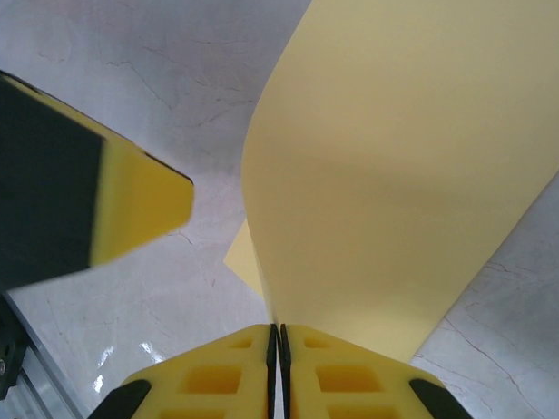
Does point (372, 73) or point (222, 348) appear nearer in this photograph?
point (222, 348)

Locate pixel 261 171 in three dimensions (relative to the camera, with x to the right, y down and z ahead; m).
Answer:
(-0.009, -0.019, 0.180)

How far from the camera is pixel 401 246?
141mm

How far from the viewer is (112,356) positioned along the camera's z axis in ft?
0.779

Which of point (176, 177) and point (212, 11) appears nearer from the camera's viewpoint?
point (176, 177)

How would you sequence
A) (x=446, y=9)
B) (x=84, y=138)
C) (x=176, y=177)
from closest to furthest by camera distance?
1. (x=84, y=138)
2. (x=176, y=177)
3. (x=446, y=9)

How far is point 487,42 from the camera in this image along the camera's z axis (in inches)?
5.10

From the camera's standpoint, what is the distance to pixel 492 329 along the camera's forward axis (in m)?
0.125

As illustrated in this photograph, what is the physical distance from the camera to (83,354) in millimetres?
255

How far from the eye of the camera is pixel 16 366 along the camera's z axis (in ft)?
0.994

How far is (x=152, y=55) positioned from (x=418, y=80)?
170 millimetres

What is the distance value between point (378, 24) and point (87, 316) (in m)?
0.261

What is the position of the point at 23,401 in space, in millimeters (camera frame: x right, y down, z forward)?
(-220, 165, 300)

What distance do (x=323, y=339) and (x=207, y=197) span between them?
0.440 feet

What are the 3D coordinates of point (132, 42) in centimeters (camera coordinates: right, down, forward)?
(-10.1, -11.5, 24.1)

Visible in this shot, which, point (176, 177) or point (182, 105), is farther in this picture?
point (182, 105)

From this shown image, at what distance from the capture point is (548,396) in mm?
117

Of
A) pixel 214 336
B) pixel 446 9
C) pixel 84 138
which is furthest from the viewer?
pixel 214 336

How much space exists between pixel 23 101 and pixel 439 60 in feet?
0.455

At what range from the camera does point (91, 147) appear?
0.092m

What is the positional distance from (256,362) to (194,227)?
14.2 cm

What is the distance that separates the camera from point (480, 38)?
0.428 ft
